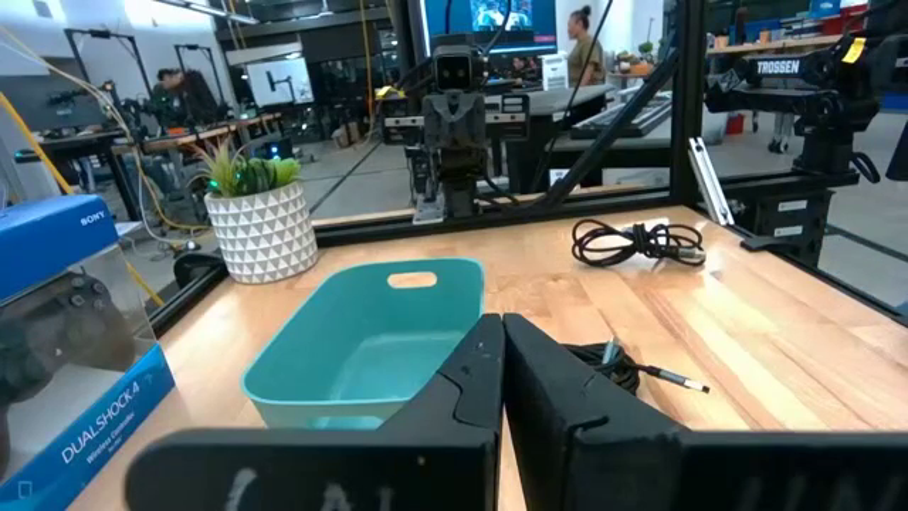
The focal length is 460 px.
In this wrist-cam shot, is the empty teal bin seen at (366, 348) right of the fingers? no
